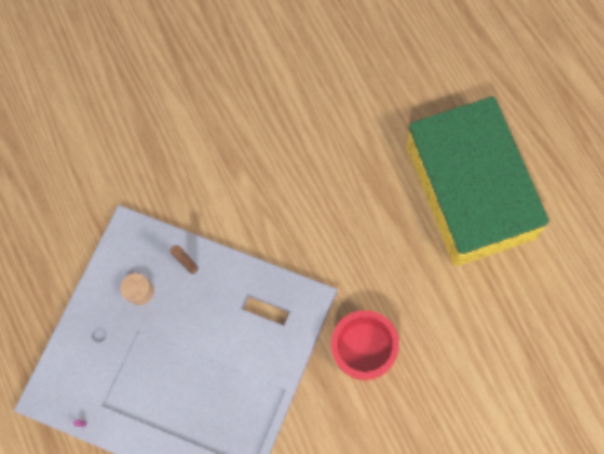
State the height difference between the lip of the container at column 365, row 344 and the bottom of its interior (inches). 0.8
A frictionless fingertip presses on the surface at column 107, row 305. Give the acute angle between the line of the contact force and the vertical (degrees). 0
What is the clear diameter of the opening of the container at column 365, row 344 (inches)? 1.3
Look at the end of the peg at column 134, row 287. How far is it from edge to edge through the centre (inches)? 0.7
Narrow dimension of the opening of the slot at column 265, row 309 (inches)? 0.4
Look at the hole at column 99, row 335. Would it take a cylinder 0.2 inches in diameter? Yes
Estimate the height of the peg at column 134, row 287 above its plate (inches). 0.5
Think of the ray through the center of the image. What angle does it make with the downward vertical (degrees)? 19
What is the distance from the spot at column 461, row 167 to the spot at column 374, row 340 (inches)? 4.7
